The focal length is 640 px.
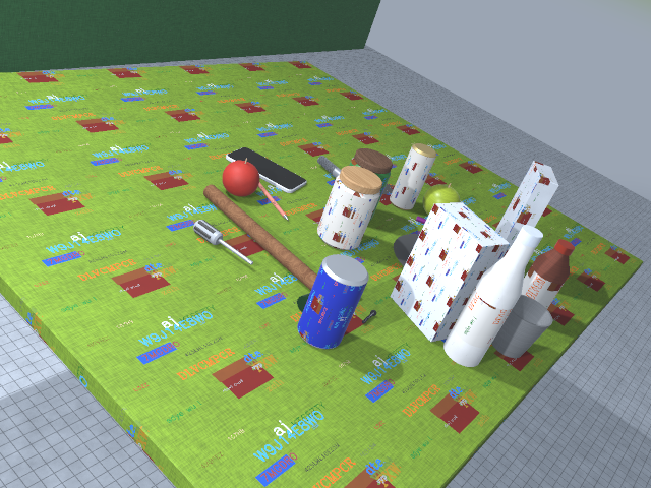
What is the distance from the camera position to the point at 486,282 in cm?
90.7

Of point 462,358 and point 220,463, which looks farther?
point 462,358

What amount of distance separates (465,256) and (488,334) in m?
0.121

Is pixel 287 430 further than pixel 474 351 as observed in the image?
No

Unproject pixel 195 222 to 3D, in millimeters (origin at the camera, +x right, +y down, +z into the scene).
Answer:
(-206, -35, 1020)

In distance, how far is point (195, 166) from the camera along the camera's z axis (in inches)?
47.64

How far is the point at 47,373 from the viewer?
1850 mm

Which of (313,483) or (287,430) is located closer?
(313,483)

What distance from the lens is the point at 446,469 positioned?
2.569ft

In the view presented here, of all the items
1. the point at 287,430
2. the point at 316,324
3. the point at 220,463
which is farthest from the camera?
the point at 316,324

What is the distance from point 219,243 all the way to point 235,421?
0.351 meters

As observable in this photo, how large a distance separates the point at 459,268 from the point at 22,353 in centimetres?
146.7

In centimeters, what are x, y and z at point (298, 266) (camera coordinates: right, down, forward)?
(-4.2, 3.6, 100.1)

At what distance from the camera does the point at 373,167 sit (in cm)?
116.3

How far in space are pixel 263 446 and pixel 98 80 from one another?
0.975m

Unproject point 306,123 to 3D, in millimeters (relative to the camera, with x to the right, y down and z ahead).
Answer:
(-46, -294, 1565)

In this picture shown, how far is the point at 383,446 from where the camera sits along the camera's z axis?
781 mm

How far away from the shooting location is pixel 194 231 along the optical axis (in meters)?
1.022

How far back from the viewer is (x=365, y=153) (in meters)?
1.196

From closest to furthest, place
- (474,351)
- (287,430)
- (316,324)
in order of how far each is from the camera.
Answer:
1. (287,430)
2. (316,324)
3. (474,351)

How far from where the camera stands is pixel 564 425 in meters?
2.406

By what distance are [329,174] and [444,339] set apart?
502 millimetres

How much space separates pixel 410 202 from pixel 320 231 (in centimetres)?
27.9
